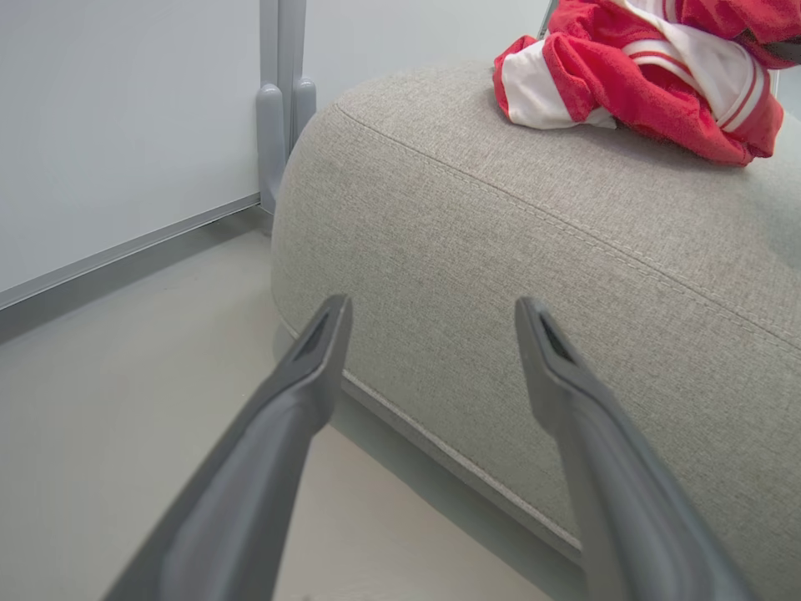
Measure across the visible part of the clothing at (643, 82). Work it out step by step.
True size ≈ 17.5 cm
Edge pixels: (494, 82), (768, 82)
Apparent size = 768 - 494 = 274 px
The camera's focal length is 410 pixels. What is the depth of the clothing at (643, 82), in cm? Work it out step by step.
Distance = focal length × true size / apparent size = 410 × 17.5 / 274 = 26.2 cm
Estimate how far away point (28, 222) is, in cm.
38.0
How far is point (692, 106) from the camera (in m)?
0.248
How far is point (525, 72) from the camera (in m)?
0.264
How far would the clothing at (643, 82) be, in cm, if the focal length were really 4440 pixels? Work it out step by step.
Distance = focal length × true size / apparent size = 4440 × 17.5 / 274 = 283.6 cm
